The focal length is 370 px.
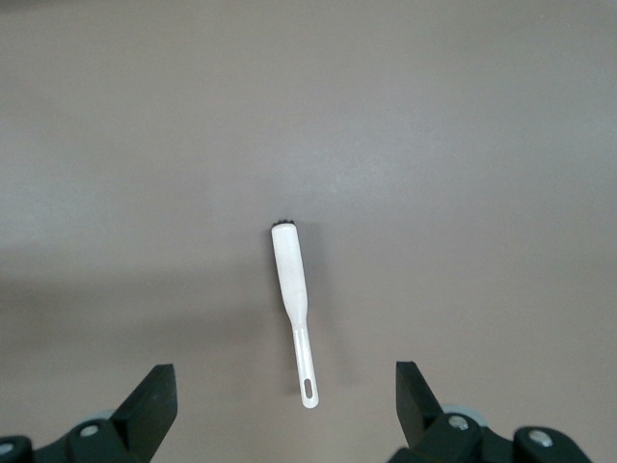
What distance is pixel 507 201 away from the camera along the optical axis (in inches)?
24.56

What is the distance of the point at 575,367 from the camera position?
25.68 inches

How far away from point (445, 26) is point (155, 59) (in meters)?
0.465

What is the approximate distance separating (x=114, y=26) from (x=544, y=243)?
0.784m

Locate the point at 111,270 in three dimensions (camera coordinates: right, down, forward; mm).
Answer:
(-326, 61, 605)

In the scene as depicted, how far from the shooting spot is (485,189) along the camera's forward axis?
2.036ft

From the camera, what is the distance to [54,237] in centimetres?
59.7

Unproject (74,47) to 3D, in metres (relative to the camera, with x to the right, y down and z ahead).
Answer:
(-0.367, -0.288, 0.574)

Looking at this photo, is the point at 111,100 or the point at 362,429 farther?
the point at 362,429

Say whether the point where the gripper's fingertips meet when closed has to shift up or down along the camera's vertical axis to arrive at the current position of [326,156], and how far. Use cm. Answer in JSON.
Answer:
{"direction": "up", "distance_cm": 18.3}

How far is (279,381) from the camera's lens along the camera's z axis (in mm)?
632

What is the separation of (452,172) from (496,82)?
0.534 feet

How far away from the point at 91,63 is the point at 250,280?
42.3 cm

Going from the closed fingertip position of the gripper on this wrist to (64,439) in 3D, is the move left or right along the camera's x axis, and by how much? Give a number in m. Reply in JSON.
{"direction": "left", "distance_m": 0.067}

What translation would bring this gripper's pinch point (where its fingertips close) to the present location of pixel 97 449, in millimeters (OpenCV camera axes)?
(-47, -2, -64)

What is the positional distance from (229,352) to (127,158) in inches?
14.04

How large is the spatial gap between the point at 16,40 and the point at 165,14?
0.229m

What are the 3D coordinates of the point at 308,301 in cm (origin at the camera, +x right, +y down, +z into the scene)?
(-0.5, 11.4, 62.3)

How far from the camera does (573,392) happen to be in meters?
0.656

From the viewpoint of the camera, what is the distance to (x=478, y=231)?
626 mm

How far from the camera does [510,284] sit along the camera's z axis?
0.635 meters

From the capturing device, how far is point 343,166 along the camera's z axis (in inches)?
23.94

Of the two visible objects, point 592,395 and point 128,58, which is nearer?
point 128,58

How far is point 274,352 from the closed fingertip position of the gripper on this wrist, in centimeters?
48.7
